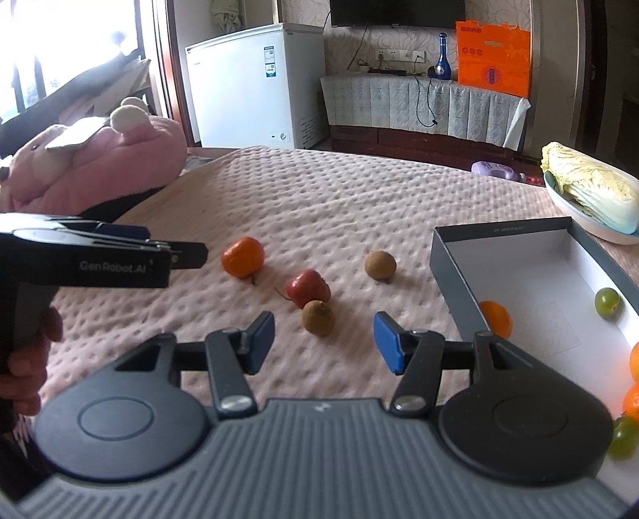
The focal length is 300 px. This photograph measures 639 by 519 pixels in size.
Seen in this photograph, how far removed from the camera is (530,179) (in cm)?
137.7

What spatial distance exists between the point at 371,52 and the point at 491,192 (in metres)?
1.900

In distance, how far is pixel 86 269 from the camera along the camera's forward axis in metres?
0.101

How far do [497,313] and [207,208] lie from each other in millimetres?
352

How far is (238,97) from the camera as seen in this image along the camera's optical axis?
1680mm

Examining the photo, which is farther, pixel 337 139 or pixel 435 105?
pixel 337 139

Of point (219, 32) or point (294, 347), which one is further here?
point (219, 32)

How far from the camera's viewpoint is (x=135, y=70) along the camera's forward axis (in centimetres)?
89.5

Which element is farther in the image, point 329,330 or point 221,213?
point 221,213

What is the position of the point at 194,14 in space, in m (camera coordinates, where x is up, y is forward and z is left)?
(1.835, 1.636, 1.034)

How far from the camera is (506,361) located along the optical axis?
7.1 centimetres

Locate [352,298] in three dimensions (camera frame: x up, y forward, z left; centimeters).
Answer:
(-4.2, 23.5, -2.2)

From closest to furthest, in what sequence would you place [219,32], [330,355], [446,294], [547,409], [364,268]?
[547,409], [330,355], [446,294], [364,268], [219,32]

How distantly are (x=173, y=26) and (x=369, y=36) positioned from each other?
4.801ft

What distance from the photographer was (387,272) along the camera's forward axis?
0.242 m

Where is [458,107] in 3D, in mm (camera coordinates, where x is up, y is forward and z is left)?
(753, 1370, -730)

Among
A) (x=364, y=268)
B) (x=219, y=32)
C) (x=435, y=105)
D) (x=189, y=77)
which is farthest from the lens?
(x=219, y=32)

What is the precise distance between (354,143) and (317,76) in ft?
1.797

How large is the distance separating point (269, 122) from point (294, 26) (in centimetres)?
64.0

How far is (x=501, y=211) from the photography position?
1.080 ft

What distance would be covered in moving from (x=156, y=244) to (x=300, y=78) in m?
1.788

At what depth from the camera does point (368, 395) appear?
0.166 m

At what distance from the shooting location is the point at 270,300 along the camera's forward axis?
0.782 feet
